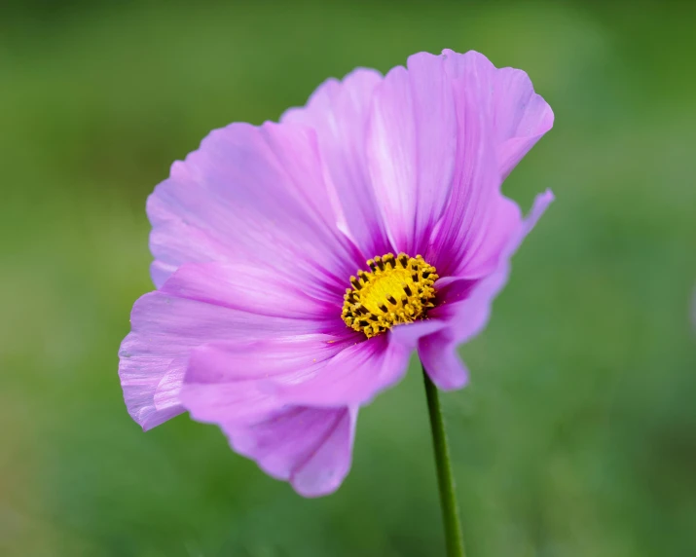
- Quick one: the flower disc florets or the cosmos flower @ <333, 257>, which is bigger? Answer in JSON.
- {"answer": "cosmos flower"}
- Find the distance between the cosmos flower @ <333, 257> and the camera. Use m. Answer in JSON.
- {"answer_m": 0.171}
